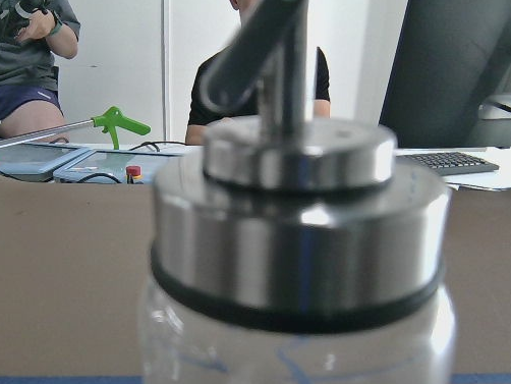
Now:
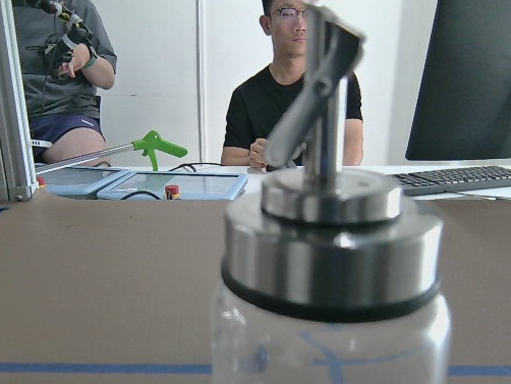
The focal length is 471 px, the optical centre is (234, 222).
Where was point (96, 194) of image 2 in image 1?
[51, 173]
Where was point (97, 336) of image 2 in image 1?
[45, 343]
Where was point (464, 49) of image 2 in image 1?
[436, 35]
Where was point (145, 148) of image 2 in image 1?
[105, 124]
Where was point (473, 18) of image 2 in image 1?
[447, 4]
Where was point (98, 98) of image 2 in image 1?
[56, 69]
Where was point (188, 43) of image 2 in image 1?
[153, 13]
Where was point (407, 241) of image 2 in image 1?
moved
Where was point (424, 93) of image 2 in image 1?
[395, 79]
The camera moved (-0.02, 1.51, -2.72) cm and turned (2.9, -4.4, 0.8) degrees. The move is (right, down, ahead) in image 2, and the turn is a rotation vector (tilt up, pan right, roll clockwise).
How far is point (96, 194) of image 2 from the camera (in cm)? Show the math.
In image 1: (51, 173)
Lens distortion: small
Corrected for the turn = (51, 173) rotated by (-2.9, 4.4, -0.8) degrees = (92, 200)
Parallax in y = 200 - 194 = 6 px, too small to triangulate
Depth by eye ~ 103.3 cm
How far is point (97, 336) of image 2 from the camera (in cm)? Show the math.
In image 1: (45, 343)
Lens distortion: small
Corrected for the turn = (45, 343) rotated by (-2.9, 4.4, -0.8) degrees = (85, 367)
Parallax in y = 367 - 336 = 31 px
Pixels from centre = 367 - 222 = 145 px
Depth = (focal length * move down - pixels from centre * move ahead) / parallax = (471 * 1.51 - 145 * (-2.72)) / 31 = (711.21 - (-394.4)) / 31 = 1105.61 / 31 = 35.7 cm
